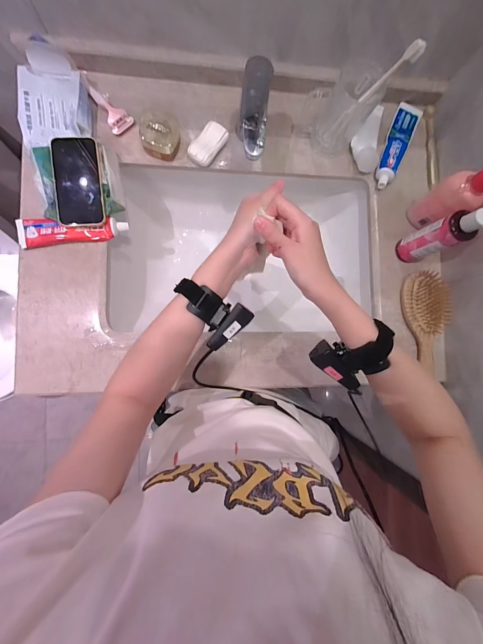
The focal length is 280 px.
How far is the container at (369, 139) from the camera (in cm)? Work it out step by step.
Edge pixels: (377, 105), (370, 173)
True size ≈ 13.7 cm
Size in pixels = √((377 − 370)² + (173 − 105)²) = 68 px
Depth = focal length × true size ÷ size in pixels = 280 × 13.7 ÷ 68 = 56.4 cm
